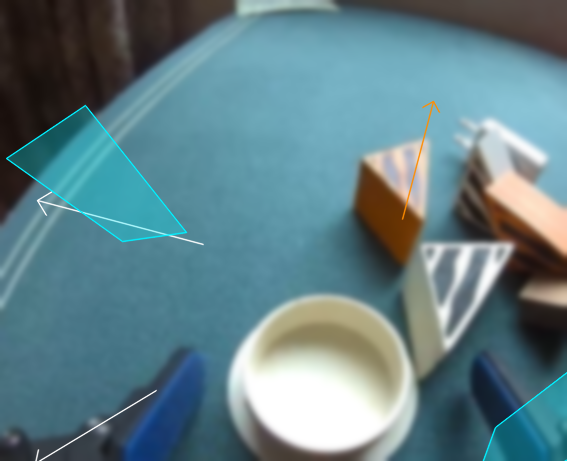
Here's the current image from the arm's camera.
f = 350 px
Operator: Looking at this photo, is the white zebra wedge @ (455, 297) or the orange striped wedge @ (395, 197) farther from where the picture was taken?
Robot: the orange striped wedge
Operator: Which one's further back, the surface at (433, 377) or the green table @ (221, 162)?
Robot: the green table @ (221, 162)
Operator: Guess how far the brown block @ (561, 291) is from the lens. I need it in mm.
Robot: approximately 106 mm
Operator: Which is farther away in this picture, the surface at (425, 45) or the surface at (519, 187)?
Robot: the surface at (425, 45)
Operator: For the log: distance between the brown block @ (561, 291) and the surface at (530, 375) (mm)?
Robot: approximately 37 mm
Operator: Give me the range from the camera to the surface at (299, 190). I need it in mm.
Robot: approximately 178 mm
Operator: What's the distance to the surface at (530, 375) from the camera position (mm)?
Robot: approximately 105 mm
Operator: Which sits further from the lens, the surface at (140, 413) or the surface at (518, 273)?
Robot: the surface at (518, 273)
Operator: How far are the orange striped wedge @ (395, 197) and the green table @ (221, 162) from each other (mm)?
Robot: approximately 104 mm
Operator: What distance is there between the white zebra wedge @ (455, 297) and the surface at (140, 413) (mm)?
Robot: approximately 98 mm
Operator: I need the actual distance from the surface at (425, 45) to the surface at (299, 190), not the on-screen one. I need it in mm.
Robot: approximately 295 mm
